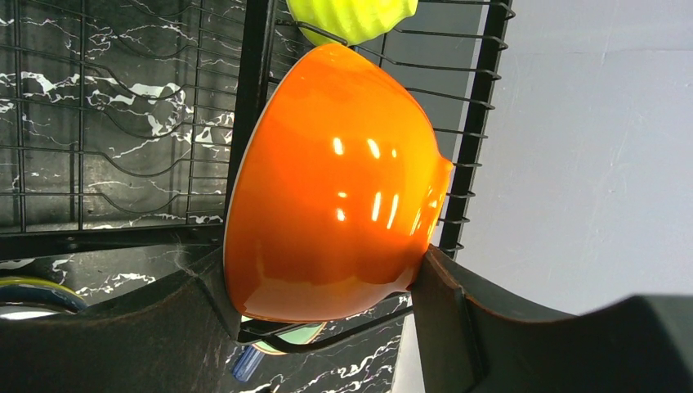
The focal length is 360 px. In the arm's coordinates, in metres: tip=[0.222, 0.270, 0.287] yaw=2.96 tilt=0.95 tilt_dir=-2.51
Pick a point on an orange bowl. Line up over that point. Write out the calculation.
Orange bowl: pixel (335, 205)
Spot straight below the gripper: (139, 169)
Gap right in the picture ≈ -0.024 m, ignoring height (the point only appears right of the landing spot because of the viewpoint)
Gap up in the picture ≈ 0.026 m, ignoring height (the point only appears below the landing spot because of the viewpoint)
Picture right, in the arm's axes = (cos(yaw), sin(yaw)) = (cos(2.96), sin(2.96)) = (-0.984, 0.181)
Picture up, in the arm's axes = (-sin(yaw), cos(yaw)) = (-0.181, -0.984)
Move = gap right · picture right + gap up · picture up = -0.024 · (-0.984, 0.181) + 0.026 · (-0.181, -0.984) = (0.019, -0.030) m
Target = tip + move = (0.222, 0.270) + (0.019, -0.030) = (0.241, 0.240) m
Length of the move = √(0.019² + (-0.030)²) = 0.036 m
Lined up already (within 0.02 m)? 0.036 ≥ 0.02, so no
